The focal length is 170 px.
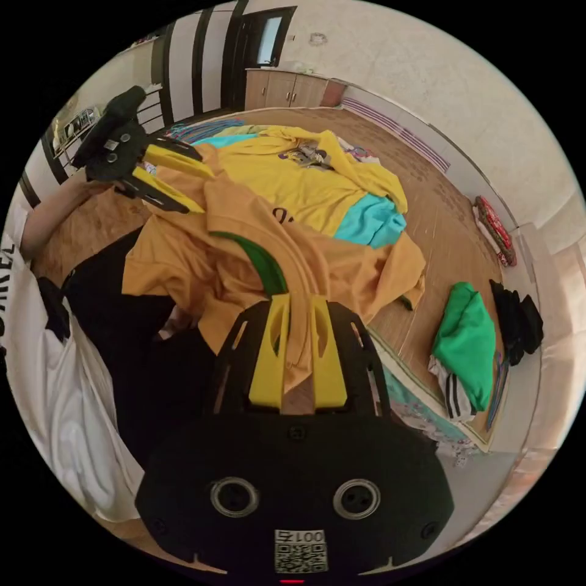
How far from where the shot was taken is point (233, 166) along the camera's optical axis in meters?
0.321

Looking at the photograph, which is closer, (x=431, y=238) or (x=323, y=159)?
(x=323, y=159)

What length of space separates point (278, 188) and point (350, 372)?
382 mm

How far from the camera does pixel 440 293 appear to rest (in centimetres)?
42.9

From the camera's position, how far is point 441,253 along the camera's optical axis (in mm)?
507

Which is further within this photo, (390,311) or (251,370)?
(390,311)

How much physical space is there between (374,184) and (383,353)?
1.500 ft

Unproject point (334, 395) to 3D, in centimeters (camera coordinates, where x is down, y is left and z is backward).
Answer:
(3.8, -1.6, -6.0)

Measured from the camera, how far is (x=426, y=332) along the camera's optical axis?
36.8cm

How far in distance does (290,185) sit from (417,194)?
0.723 meters

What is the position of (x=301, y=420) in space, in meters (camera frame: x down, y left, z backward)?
(0.040, -0.002, -0.047)

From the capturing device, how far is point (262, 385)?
64mm

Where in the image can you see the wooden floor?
(451, 225)

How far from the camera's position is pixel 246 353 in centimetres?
7.6

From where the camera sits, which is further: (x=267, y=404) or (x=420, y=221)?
(x=420, y=221)

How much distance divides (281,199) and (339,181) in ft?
0.538

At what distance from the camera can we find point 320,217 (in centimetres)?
32.2

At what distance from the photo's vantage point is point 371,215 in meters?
0.386
